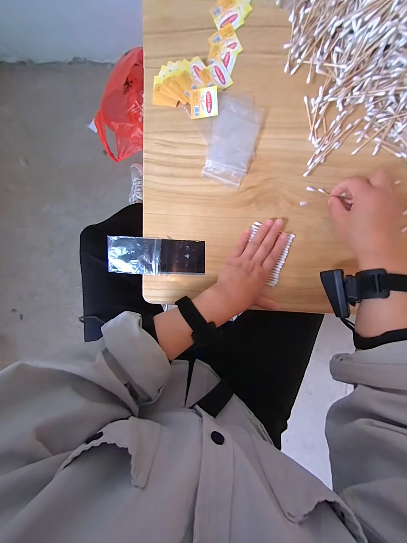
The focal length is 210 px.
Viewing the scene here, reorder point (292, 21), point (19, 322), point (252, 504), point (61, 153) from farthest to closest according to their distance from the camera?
point (19, 322), point (61, 153), point (292, 21), point (252, 504)

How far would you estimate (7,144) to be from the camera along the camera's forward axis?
887 mm

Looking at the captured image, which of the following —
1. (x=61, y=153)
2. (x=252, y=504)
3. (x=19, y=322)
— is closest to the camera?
(x=252, y=504)

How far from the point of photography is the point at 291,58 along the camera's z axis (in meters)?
0.314

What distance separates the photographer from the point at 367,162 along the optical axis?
1.082 feet

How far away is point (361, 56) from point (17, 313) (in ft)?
4.678

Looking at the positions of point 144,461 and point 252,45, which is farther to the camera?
point 252,45

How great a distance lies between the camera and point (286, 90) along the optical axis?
0.323 meters

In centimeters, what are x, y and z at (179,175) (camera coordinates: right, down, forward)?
(-4.1, -16.3, 34.9)

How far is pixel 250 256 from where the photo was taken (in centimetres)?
33.5

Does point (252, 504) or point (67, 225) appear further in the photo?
point (67, 225)

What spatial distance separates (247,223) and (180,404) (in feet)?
0.964

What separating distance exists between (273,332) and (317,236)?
197 mm

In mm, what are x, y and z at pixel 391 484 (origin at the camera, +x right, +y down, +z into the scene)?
(149, 170, 163)

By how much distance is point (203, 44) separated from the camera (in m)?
0.323

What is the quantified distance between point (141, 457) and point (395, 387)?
25.1 cm

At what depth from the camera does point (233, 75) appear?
12.78 inches

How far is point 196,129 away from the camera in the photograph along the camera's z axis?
13.28 inches

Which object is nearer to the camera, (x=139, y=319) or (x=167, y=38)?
(x=139, y=319)

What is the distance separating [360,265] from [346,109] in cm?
24.3

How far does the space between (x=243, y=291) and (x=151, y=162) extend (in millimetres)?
266

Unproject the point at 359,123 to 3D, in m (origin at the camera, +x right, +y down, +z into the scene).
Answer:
(0.242, -0.230, 0.319)

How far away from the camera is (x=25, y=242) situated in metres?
0.893
